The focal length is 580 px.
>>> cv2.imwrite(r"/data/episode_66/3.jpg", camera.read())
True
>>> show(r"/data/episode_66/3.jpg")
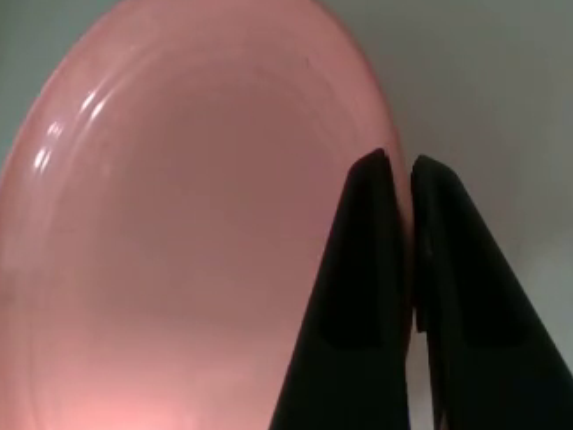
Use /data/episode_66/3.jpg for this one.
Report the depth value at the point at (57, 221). 19.4 cm
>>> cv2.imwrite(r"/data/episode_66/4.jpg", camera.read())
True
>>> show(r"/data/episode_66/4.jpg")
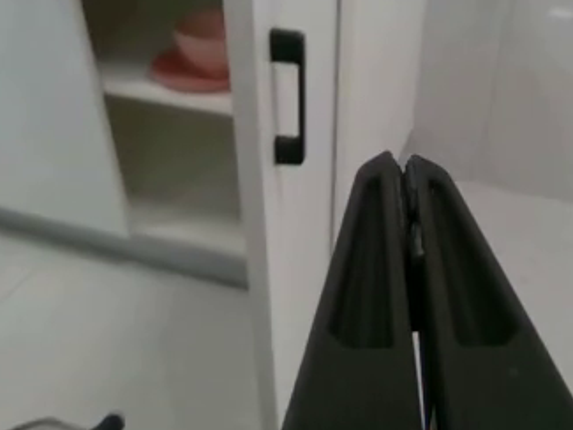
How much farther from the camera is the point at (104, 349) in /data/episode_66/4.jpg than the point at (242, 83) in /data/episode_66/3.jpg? 85.2 cm
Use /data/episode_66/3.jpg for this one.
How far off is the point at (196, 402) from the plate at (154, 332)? 2.5 cm
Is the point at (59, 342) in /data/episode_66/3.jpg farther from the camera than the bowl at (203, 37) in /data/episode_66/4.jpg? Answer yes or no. no
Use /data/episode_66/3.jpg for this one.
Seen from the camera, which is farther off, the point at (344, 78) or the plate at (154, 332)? the plate at (154, 332)
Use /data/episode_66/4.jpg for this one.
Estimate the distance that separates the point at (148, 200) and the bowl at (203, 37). 34.5 cm
